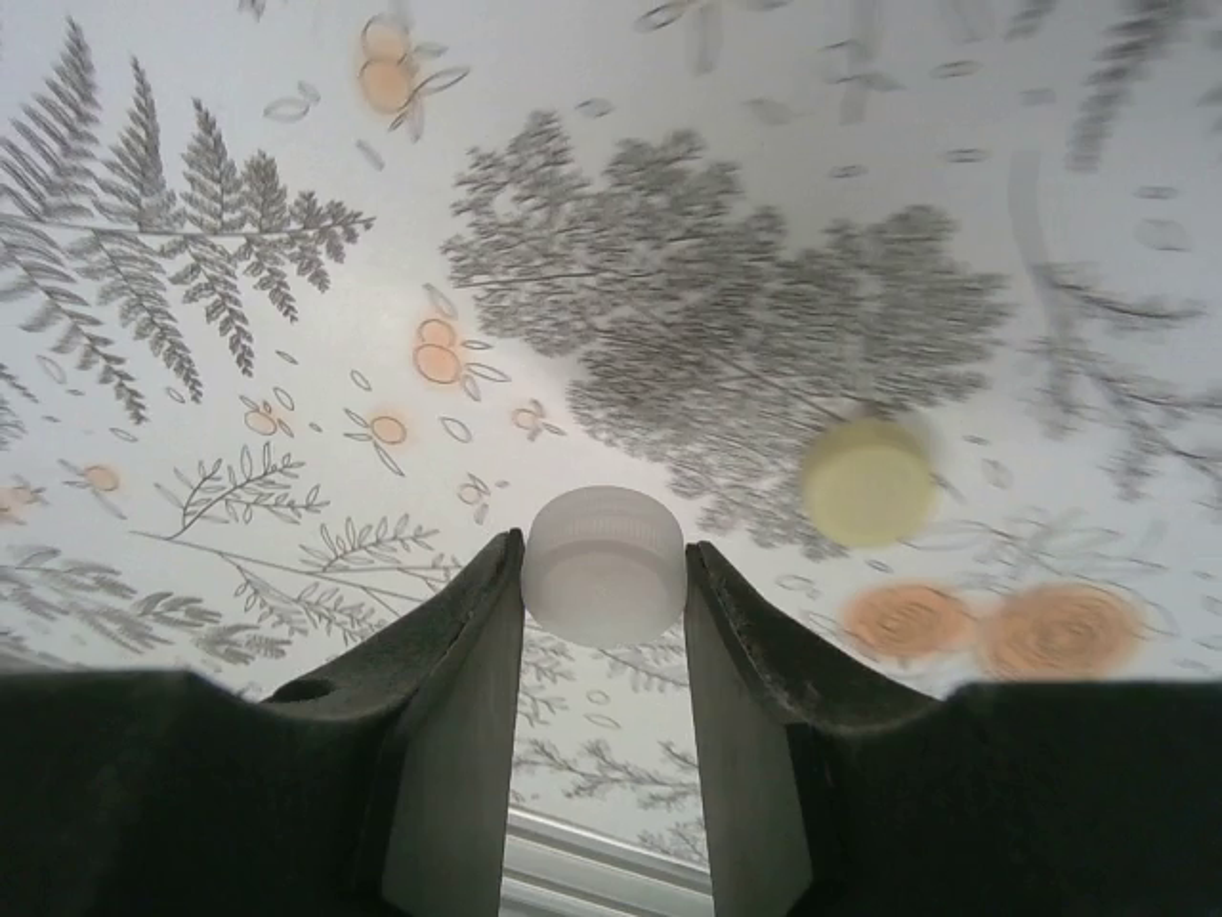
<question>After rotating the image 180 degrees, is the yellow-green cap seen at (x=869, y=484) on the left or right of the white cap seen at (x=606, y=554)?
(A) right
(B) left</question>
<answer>B</answer>
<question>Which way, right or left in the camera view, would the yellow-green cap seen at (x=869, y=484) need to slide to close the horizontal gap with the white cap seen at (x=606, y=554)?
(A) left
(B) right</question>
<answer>A</answer>
